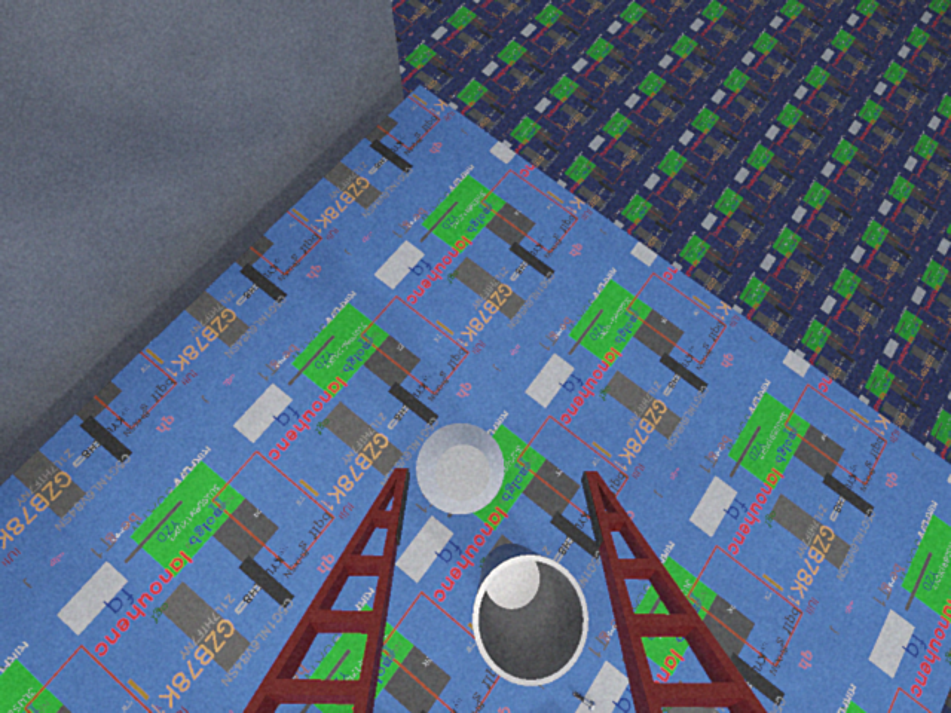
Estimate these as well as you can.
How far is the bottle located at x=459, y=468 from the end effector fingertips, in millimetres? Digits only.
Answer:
84
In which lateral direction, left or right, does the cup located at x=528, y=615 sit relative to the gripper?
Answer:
right
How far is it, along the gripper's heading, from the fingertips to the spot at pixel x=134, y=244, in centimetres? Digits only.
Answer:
24.5
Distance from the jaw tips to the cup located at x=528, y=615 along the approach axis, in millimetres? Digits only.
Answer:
37
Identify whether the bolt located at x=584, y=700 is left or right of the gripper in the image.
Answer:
right
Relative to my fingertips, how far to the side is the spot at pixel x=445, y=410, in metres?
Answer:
left 0.036
